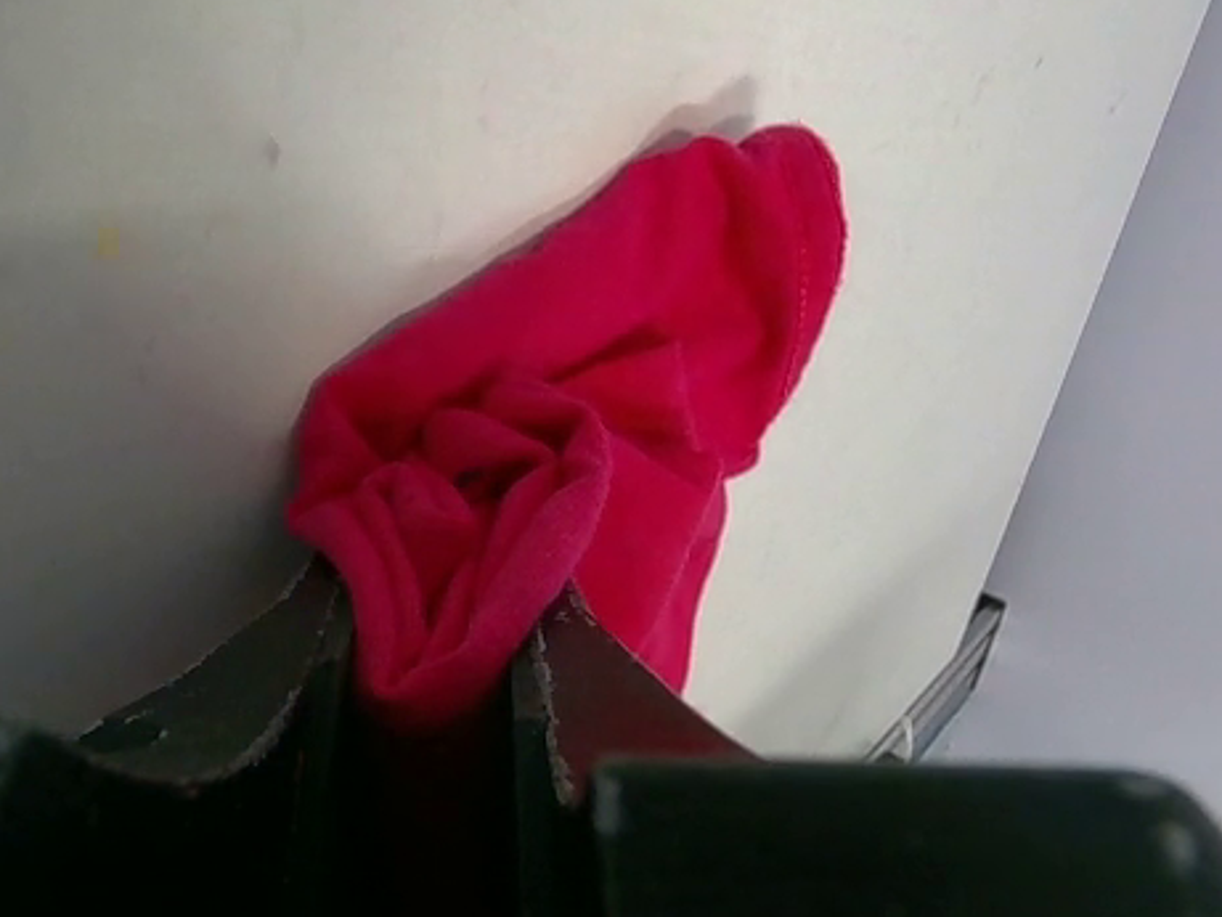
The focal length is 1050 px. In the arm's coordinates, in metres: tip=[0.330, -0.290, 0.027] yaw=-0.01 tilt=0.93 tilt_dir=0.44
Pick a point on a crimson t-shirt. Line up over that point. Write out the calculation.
Crimson t-shirt: at (571, 409)
Where the gripper would land: (363, 508)
Offset right in the image: about 0.018 m
Offset up in the image: about 0.019 m
Image right, in the arm's axes = (cos(yaw), sin(yaw)) = (cos(-0.01), sin(-0.01)) = (1.000, -0.010)
Image up, in the arm's axes = (-sin(yaw), cos(yaw)) = (0.010, 1.000)
Move = offset right * image right + offset up * image up = 0.018 * (1.000, -0.010) + 0.019 * (0.010, 1.000) = (0.018, 0.019) m
New position = tip + move = (0.330, -0.290) + (0.018, 0.019) = (0.348, -0.271) m
Length of the move = sqrt(0.018^2 + 0.019^2) = 0.026 m
Lined up before the move (within 0.02 m)? 0.026 >= 0.02, so no
